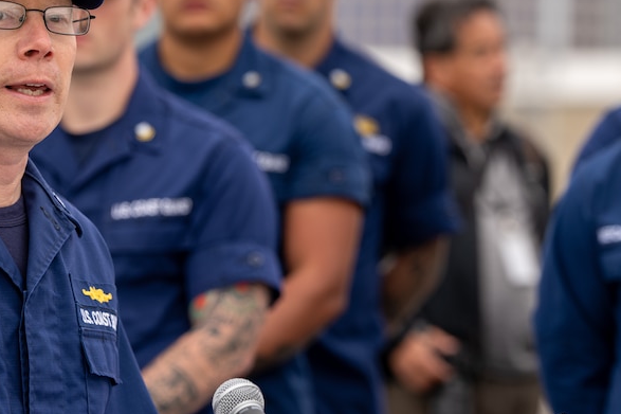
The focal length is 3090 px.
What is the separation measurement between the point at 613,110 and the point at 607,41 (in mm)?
54881

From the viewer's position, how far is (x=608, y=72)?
43.8 meters

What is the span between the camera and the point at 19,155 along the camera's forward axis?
5424 millimetres

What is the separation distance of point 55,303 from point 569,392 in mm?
4055

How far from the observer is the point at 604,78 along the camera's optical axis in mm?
42344

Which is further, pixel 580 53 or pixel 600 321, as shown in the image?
pixel 580 53

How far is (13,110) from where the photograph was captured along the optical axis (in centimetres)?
524

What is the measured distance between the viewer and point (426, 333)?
1398 centimetres

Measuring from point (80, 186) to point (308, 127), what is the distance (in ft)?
6.28

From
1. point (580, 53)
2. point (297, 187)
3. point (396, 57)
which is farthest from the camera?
point (580, 53)

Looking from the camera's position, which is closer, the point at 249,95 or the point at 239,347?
the point at 239,347

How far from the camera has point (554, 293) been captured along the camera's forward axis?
924 centimetres

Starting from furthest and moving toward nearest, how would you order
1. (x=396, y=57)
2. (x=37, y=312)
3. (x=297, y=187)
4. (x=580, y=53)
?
(x=580, y=53)
(x=396, y=57)
(x=297, y=187)
(x=37, y=312)

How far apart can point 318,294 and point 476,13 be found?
564 centimetres

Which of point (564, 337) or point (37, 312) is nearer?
point (37, 312)

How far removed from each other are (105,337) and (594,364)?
377 cm

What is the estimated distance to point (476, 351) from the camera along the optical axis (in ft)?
46.8

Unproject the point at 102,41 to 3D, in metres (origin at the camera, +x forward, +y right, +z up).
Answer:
(8.86, -0.60, 0.47)

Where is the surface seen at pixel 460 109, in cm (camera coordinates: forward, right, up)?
(1546, 75, 49)

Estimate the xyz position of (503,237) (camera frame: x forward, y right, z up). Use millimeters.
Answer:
(14530, 903, -144)

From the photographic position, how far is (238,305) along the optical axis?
8565 millimetres

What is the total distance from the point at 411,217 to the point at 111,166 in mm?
3680

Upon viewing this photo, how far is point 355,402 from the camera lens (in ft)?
36.9
